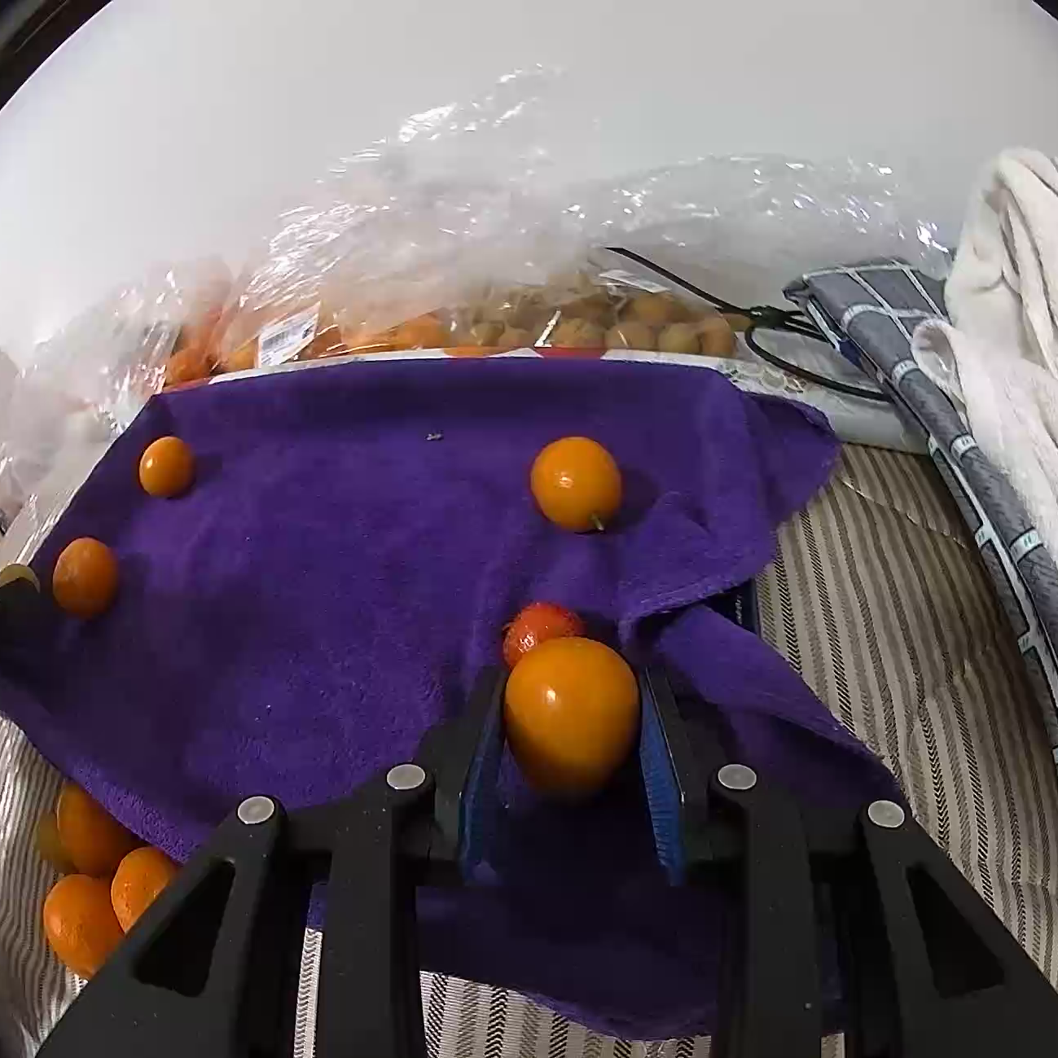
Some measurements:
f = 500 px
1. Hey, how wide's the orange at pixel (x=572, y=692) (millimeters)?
28 mm
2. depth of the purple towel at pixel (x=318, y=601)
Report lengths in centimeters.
16.3 cm
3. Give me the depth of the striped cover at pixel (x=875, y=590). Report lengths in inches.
6.4 in
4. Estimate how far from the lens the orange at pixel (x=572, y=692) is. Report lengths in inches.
3.9 in
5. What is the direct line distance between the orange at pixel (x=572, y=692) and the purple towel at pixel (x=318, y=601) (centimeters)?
11.1 cm
